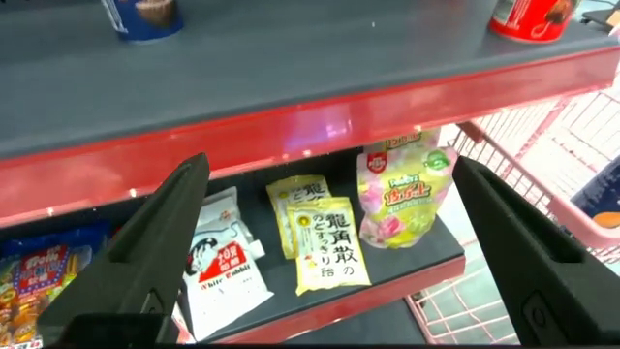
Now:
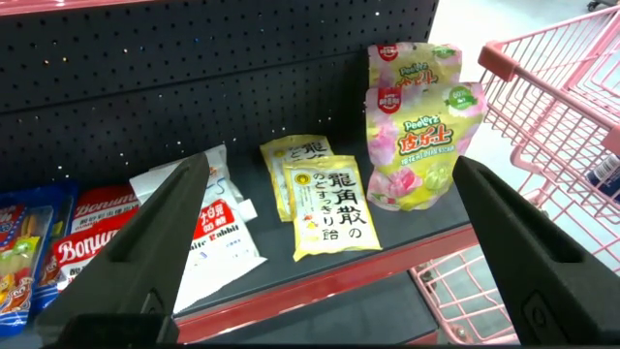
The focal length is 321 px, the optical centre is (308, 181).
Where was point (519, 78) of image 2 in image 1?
[486, 143]
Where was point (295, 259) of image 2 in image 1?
[298, 294]
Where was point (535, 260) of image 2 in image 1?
on the gripper
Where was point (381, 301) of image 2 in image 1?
[374, 319]
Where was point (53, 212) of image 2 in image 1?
[91, 251]
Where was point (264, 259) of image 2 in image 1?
[272, 293]
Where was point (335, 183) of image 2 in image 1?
[332, 224]
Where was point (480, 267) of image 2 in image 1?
[467, 286]
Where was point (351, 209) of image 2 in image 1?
[345, 249]
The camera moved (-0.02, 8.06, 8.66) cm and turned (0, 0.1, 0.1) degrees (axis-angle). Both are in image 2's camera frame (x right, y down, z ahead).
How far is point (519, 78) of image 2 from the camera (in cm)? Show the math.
In image 1: (486, 143)
Lens distortion: small
With the camera's turn undone = (486, 143) rotated by (0, -0.1, -0.1) degrees = (485, 143)
Shift in y = 143 - 78 = 65 px
Pixels from centre = 143 - 181 = -38 px
Depth = (focal length * move down - pixels from centre * move ahead) / shift = (321 * 8.06 - (-38) * 8.66) / 65 = (2587.26 - (-329.08)) / 65 = 2916.34 / 65 = 44.9 cm
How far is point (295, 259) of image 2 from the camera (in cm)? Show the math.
In image 1: (298, 294)
Lens distortion: small
With the camera's turn undone = (298, 294) rotated by (0, -0.1, -0.1) degrees = (298, 294)
Shift in y = 294 - 259 = 35 px
Pixels from centre = 294 - 181 = 113 px
Depth = (focal length * move down - pixels from centre * move ahead) / shift = (321 * 8.06 - 113 * 8.66) / 35 = (2587.26 - 978.58) / 35 = 1608.68 / 35 = 46.0 cm
